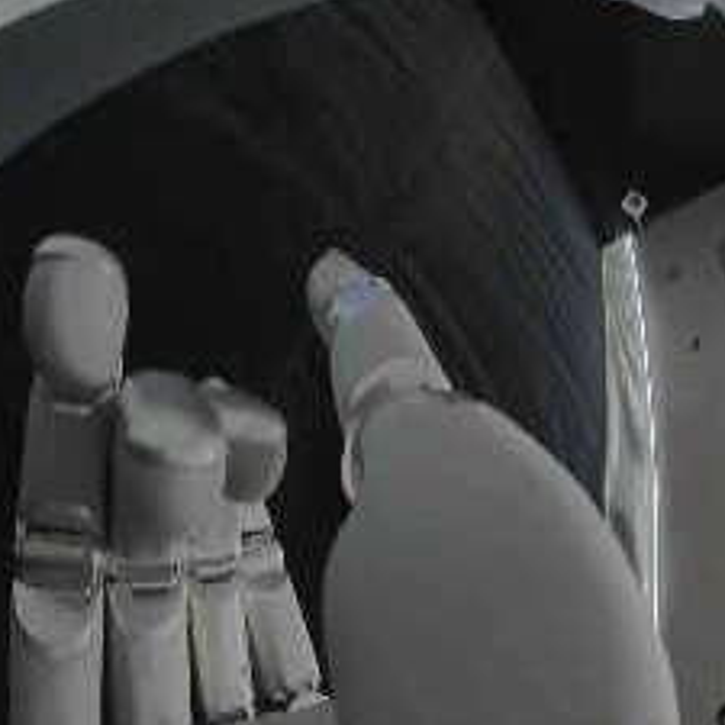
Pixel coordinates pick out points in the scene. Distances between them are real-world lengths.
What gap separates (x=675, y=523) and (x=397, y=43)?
1.754m

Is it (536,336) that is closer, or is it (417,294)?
(417,294)

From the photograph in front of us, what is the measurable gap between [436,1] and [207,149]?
1627 millimetres

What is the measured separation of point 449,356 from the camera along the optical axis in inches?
45.09

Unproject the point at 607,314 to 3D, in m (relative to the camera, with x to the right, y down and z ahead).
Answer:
(1.482, -0.275, 2.435)

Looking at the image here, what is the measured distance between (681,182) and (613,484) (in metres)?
1.803

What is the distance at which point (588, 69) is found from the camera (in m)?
2.298

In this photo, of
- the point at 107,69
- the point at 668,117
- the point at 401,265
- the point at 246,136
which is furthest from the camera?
the point at 668,117

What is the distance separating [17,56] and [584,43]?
2885 mm

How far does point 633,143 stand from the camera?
7.943 ft

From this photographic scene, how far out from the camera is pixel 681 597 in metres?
1.233

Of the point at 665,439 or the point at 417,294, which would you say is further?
the point at 665,439

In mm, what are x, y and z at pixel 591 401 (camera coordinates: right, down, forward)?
(1084, 116, 1910)

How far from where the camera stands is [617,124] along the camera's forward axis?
7.894 feet

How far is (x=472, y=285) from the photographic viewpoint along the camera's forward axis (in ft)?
4.348

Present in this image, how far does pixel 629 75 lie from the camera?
2.196 m

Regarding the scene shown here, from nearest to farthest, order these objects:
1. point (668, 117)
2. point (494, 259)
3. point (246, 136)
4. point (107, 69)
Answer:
point (107, 69) → point (246, 136) → point (494, 259) → point (668, 117)

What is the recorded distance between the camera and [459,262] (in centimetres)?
130.3

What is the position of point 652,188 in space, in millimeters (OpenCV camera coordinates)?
(1922, -985, 2517)

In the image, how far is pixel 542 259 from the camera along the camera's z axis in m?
1.829

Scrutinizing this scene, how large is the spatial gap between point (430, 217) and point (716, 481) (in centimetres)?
138.4

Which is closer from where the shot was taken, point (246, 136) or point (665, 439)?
point (246, 136)

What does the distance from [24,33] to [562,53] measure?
113.46 inches
